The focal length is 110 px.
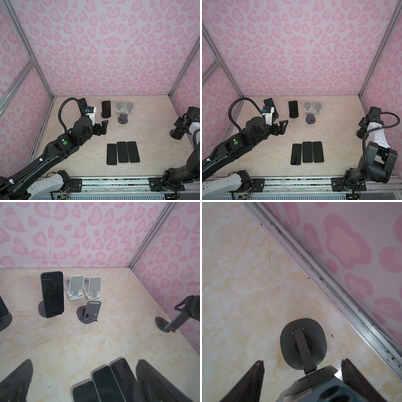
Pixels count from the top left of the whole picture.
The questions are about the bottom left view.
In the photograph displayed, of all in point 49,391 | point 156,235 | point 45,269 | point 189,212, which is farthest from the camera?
point 156,235

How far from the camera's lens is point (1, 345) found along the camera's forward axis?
0.296m

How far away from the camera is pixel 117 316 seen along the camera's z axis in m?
0.548

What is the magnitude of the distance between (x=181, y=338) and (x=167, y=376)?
0.786 ft

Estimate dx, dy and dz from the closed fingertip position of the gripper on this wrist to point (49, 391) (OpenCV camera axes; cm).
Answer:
(-12.5, 18.0, 19.8)

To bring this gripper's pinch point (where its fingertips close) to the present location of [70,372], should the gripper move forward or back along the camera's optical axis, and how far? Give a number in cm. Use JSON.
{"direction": "forward", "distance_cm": 24.4}

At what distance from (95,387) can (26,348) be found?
24.0cm

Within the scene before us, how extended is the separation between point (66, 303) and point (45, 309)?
0.126 m

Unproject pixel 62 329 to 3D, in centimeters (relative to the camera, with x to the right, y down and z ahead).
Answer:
(-14.3, 9.5, 40.3)

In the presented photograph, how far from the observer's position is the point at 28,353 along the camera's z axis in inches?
12.40

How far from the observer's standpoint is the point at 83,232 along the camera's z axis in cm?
54.3

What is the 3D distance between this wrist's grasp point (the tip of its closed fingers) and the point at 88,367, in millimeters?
316

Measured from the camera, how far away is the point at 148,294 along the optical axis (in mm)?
754

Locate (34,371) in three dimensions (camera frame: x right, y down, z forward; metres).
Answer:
(-0.189, 0.188, 0.299)

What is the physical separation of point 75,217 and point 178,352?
729 millimetres

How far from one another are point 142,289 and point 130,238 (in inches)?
11.84

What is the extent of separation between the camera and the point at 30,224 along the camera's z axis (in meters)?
0.411

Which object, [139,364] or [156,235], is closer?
[139,364]

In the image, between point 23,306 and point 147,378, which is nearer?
point 147,378

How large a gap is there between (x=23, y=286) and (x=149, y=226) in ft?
2.490

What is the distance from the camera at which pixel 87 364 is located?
372mm

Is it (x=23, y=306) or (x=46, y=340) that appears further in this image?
(x=23, y=306)

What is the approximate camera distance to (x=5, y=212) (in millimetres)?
349

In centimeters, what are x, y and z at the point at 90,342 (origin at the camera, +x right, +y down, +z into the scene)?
(-4.0, 14.1, 42.0)

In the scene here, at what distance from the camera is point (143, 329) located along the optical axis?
56.6cm

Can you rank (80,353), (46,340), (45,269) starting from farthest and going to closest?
(45,269) → (80,353) → (46,340)

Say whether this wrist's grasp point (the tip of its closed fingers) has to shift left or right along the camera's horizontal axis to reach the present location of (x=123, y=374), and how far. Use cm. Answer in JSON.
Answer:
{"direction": "right", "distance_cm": 9.1}
